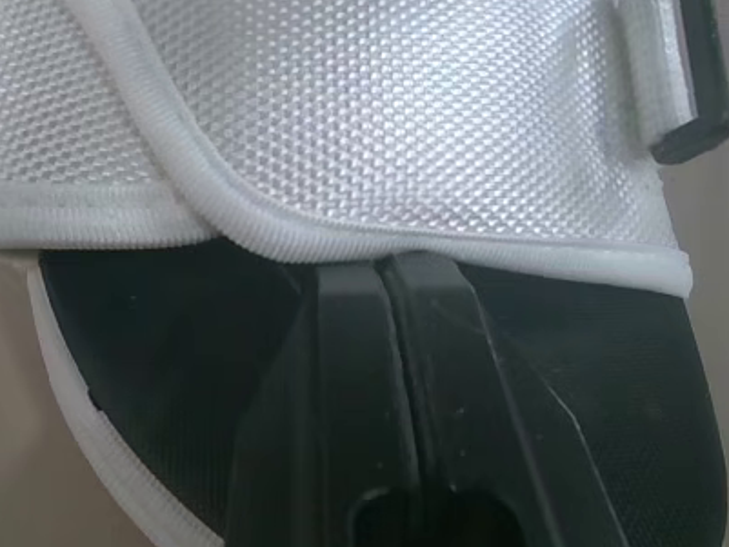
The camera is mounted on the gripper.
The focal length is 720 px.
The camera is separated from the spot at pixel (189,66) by 3.7 inches.
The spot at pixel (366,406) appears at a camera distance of 2.5 inches.
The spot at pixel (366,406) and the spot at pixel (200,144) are 1.8 inches apart.
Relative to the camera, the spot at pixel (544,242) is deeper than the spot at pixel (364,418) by 1.6 inches.
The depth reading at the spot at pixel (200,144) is 3.6 inches.
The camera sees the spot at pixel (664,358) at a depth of 4.4 inches.
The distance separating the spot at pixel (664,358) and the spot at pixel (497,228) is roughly 1.4 inches.
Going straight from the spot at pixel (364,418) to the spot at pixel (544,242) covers 2.0 inches.
